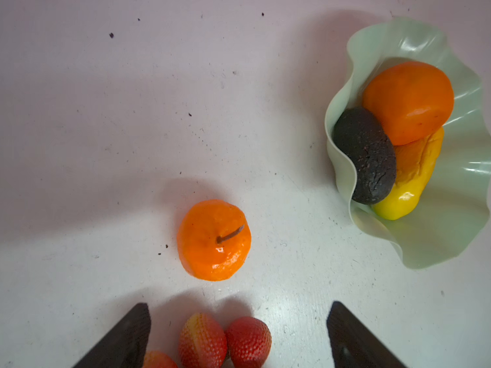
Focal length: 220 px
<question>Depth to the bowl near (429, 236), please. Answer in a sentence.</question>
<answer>Along the camera's viewing axis, the bowl near (429, 236) is 0.235 m out.</answer>
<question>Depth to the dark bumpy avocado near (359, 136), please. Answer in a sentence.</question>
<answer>Along the camera's viewing axis, the dark bumpy avocado near (359, 136) is 0.211 m out.</answer>
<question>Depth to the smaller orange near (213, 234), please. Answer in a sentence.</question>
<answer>Along the camera's viewing axis, the smaller orange near (213, 234) is 0.156 m out.</answer>
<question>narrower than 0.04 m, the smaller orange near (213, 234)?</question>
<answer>No</answer>
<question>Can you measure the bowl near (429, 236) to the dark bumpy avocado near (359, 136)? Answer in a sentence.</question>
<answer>The bowl near (429, 236) and the dark bumpy avocado near (359, 136) are 0.131 m apart.</answer>
